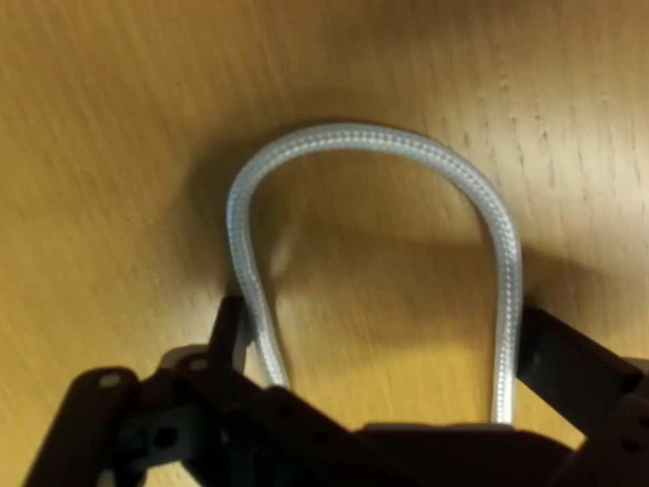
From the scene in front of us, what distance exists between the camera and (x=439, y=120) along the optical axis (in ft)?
0.440

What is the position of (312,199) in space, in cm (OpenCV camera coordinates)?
(-0.4, -1.3, 14.2)

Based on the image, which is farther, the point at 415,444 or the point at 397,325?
the point at 397,325

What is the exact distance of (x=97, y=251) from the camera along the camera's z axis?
149 millimetres

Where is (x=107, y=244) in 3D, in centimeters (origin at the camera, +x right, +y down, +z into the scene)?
(-6.7, 0.0, 14.8)

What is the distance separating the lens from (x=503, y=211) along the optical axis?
14.1 cm

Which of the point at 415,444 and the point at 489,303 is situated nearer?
the point at 415,444

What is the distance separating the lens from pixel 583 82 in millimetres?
130

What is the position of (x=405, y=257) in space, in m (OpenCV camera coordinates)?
(0.024, 0.004, 0.148)

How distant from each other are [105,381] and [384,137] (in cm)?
9.0

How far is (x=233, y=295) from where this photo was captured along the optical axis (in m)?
0.151

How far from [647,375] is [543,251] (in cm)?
4.1

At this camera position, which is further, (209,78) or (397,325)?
(397,325)

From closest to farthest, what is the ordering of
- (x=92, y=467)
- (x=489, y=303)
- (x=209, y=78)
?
(x=92, y=467) → (x=209, y=78) → (x=489, y=303)

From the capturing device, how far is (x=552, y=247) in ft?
0.478

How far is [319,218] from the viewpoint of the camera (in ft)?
0.472

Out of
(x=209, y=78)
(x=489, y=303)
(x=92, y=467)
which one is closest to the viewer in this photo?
(x=92, y=467)

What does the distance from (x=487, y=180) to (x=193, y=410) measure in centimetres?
9.6

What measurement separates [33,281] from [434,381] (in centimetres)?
13.3

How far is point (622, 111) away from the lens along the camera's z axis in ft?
0.435

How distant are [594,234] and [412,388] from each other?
0.070 metres

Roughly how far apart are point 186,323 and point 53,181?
59mm

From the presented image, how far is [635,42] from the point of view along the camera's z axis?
5.00 inches
